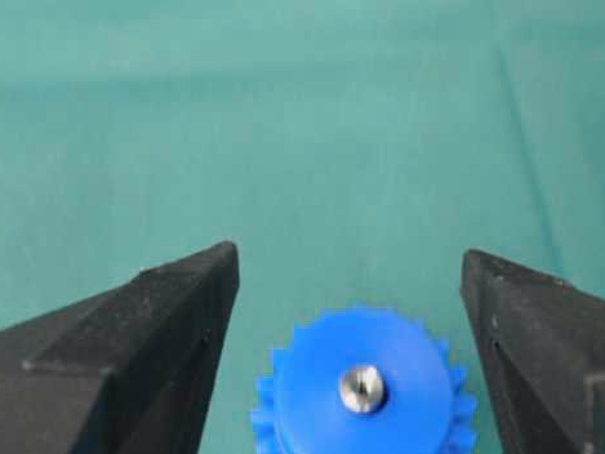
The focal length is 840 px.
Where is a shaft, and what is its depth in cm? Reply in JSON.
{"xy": [360, 386], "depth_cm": 22.4}
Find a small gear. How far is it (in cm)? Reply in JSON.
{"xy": [363, 418], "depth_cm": 22.4}
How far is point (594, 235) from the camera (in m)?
0.302
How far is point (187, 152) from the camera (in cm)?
32.0
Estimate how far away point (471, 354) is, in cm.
28.0
